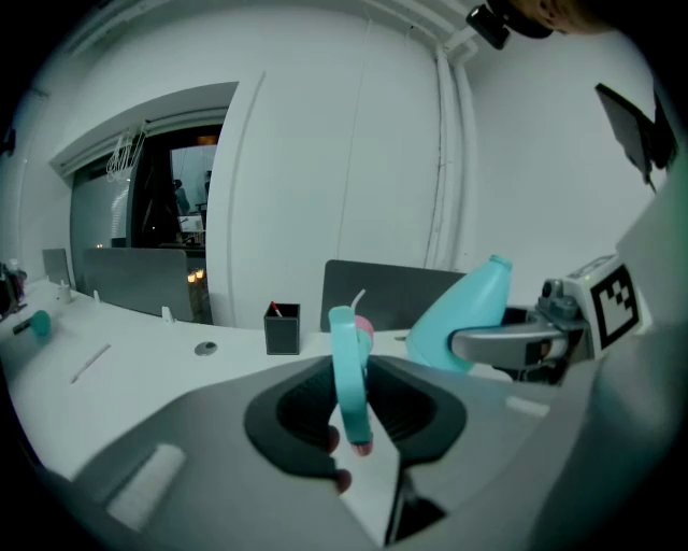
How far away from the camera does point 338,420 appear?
0.245m

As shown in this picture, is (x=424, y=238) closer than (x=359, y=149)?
No

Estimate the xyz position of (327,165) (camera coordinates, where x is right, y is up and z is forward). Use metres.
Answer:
(-0.079, 0.458, 0.599)

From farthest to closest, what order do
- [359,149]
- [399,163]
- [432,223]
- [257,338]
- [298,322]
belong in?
[432,223]
[399,163]
[359,149]
[257,338]
[298,322]

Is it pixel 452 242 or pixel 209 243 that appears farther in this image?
pixel 452 242

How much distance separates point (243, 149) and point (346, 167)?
1.431ft

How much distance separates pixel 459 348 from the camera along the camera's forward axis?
113mm

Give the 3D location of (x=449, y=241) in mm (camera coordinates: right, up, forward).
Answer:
(608, 195, 849)

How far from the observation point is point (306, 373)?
74 mm

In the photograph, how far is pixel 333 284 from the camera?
46.6 cm

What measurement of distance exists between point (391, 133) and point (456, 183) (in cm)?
47.5

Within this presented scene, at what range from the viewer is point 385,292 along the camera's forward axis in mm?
510

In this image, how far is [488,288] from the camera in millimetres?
119

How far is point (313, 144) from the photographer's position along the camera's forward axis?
56.0 cm

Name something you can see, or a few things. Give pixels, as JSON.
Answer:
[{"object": "thin white tube", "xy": [355, 300]}]

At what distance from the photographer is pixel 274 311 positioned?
42.7 cm

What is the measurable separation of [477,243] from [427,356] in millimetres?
937

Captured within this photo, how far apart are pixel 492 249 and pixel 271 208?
1077mm
